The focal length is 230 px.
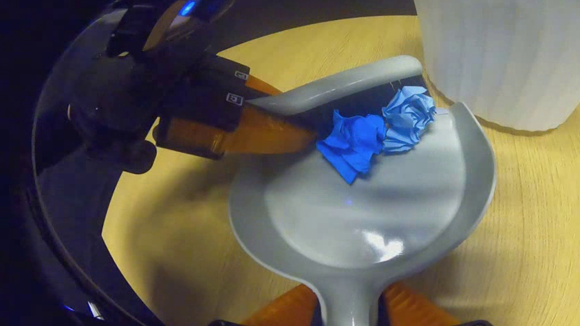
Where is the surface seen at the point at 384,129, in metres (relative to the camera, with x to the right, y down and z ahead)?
(0.076, -0.033, 0.168)

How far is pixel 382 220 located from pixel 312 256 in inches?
2.53

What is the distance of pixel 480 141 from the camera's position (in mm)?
116

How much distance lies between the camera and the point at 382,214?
0.493ft

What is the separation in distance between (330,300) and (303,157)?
0.140m

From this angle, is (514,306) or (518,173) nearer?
(514,306)

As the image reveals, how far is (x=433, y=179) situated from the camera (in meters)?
0.142

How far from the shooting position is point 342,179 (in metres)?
0.179

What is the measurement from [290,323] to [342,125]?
0.538ft

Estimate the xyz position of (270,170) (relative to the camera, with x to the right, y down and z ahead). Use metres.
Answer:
(-0.019, 0.007, 0.209)

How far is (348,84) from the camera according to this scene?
0.155m

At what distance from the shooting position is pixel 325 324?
3.18 inches

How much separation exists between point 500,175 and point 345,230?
0.166 m

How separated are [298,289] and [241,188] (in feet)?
0.348

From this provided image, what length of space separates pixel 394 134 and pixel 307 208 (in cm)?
10.1

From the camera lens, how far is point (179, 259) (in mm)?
292

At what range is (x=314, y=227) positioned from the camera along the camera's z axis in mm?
170

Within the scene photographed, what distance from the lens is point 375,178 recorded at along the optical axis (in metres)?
0.167

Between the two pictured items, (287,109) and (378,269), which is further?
(287,109)

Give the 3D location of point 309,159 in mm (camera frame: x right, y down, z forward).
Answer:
(18, -3, 201)
